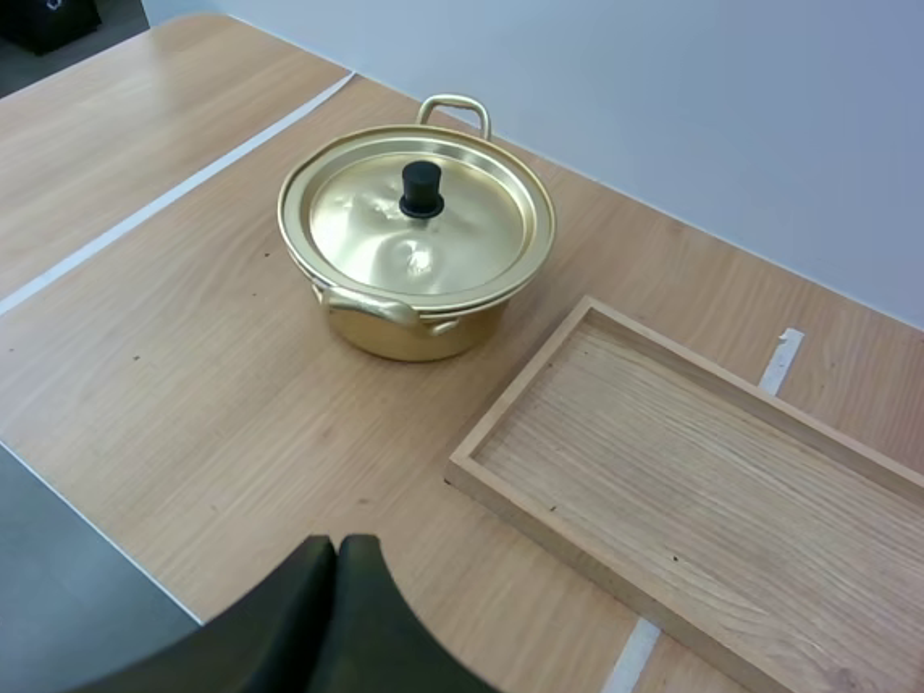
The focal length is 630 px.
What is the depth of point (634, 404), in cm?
38.9
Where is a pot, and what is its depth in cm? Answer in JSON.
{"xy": [415, 241], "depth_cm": 36.7}
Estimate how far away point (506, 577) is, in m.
0.332
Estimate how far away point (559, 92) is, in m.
0.495
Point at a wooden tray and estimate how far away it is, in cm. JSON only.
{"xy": [700, 485], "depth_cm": 35.8}
